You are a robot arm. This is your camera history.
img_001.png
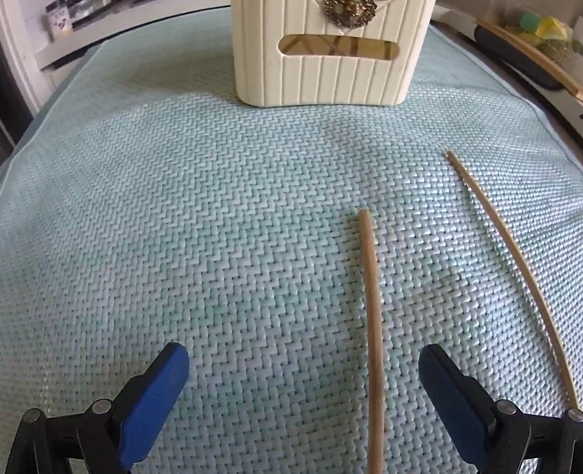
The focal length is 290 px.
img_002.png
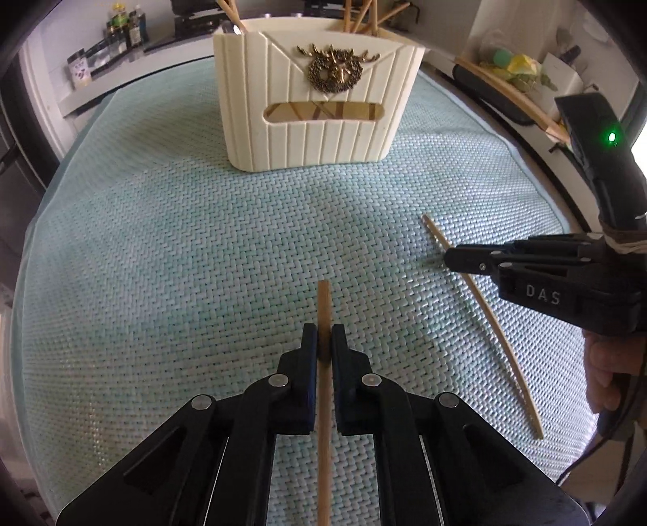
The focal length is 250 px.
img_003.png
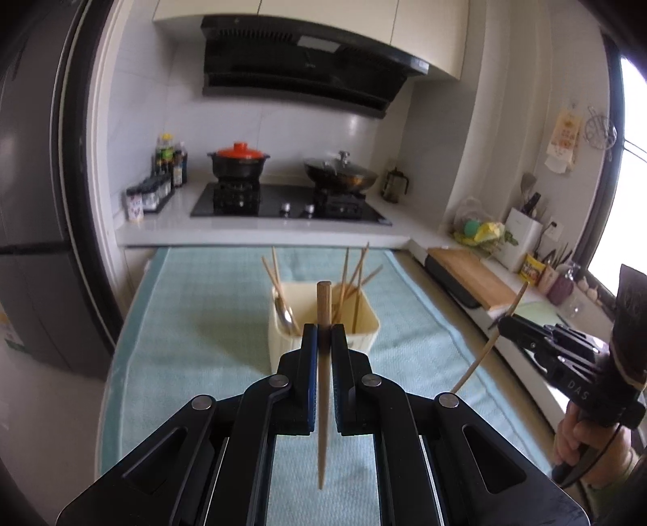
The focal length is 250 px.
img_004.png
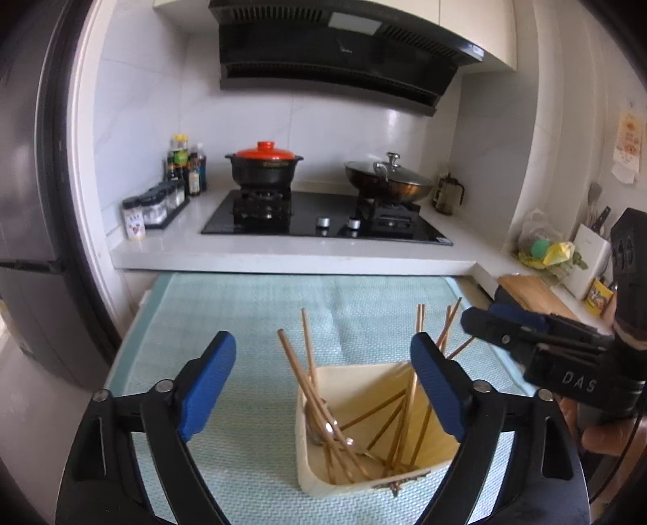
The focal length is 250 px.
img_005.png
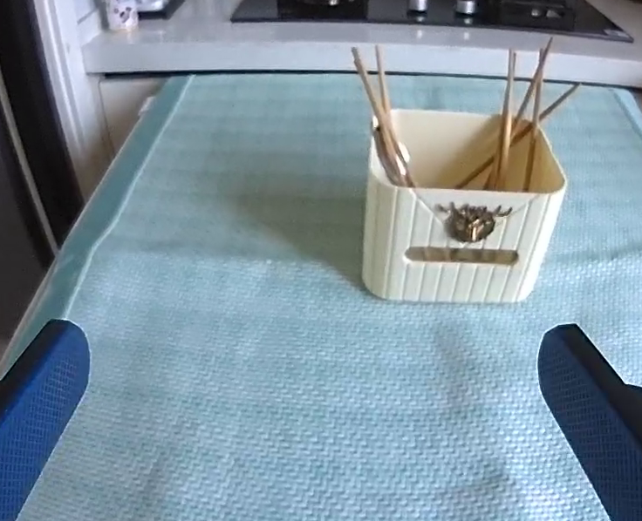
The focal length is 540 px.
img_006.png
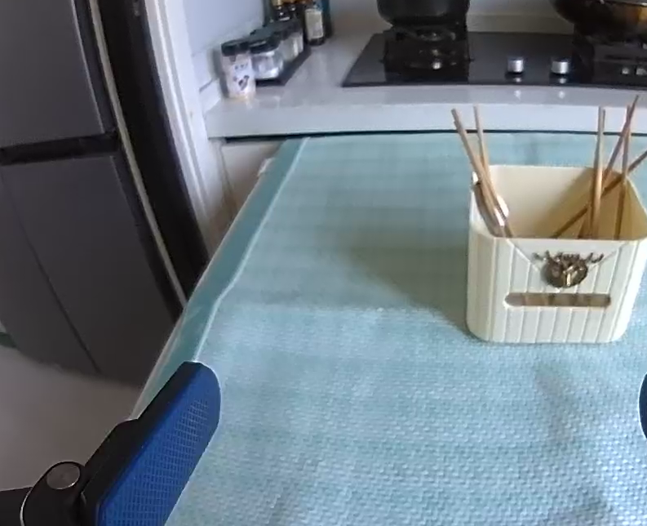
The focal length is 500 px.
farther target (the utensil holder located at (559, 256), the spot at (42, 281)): spot at (42, 281)
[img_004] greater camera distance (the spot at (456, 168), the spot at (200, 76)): spot at (456, 168)
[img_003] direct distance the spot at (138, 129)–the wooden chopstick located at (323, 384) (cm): 101.2
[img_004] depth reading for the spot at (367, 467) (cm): 23.4
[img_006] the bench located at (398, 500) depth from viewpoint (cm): 35.7
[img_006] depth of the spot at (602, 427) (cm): 35.7
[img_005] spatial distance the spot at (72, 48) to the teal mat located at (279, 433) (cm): 72.2
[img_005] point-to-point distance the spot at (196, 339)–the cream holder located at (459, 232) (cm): 23.7
